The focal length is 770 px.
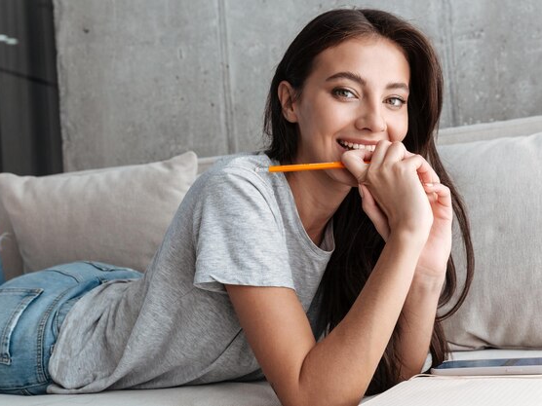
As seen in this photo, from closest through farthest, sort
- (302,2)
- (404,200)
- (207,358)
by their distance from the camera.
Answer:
1. (404,200)
2. (207,358)
3. (302,2)

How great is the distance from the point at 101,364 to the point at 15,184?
992 mm

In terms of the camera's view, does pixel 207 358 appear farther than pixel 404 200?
Yes

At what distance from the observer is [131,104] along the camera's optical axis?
9.94 ft

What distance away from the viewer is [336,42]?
1.46 meters

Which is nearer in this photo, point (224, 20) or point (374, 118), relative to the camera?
point (374, 118)

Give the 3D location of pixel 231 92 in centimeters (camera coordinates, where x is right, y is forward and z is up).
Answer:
(-15, 284, 41)

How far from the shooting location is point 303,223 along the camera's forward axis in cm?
151

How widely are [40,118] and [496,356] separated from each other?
7.62ft

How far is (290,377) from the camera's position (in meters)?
1.19

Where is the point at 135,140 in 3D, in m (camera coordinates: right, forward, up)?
(-0.54, 3.04, 0.25)

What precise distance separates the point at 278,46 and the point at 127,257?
1.01m

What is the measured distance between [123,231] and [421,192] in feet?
3.83

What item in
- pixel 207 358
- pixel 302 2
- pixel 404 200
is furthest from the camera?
pixel 302 2

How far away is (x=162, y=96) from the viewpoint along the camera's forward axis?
2.97m

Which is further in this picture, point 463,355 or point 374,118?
point 463,355

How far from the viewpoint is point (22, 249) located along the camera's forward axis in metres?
2.34

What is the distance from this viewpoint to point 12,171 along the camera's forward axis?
3.26 m

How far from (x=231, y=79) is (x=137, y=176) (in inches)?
29.9

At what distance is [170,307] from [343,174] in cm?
42

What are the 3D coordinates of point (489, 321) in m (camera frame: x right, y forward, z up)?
(0.48, 1.68, -0.26)

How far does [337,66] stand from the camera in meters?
1.44

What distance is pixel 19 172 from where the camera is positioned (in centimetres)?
329
